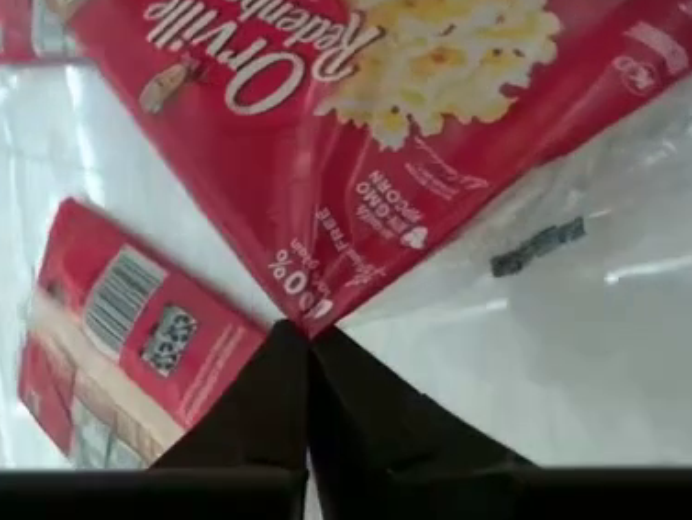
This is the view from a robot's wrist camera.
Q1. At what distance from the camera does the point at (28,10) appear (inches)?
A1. 9.7

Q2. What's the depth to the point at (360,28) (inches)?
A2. 4.7

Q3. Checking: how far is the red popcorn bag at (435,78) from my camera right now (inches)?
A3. 4.4

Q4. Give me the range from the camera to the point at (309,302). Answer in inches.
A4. 3.9

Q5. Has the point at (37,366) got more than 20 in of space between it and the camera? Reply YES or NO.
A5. NO

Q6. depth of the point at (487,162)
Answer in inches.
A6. 4.0

